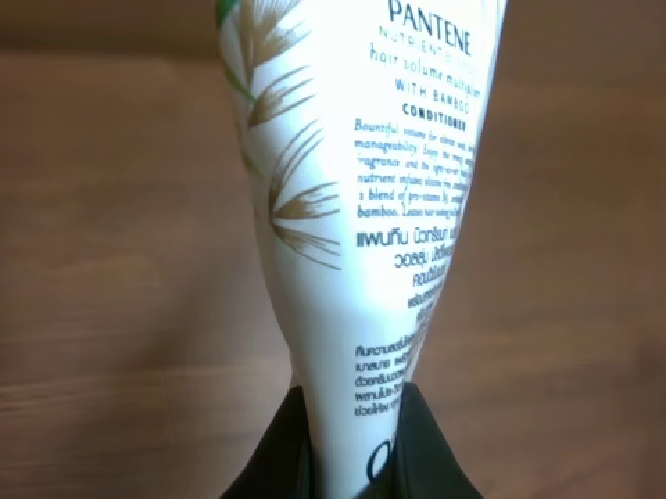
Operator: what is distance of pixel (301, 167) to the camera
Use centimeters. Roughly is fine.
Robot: Approx. 7cm
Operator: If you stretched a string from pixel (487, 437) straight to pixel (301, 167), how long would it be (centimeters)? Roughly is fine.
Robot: Approx. 54cm
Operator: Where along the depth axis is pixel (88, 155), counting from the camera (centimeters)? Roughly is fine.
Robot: Approx. 52cm
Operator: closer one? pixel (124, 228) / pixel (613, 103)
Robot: Pixel (124, 228)
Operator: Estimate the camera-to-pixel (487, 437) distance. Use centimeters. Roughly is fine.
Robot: Approx. 52cm
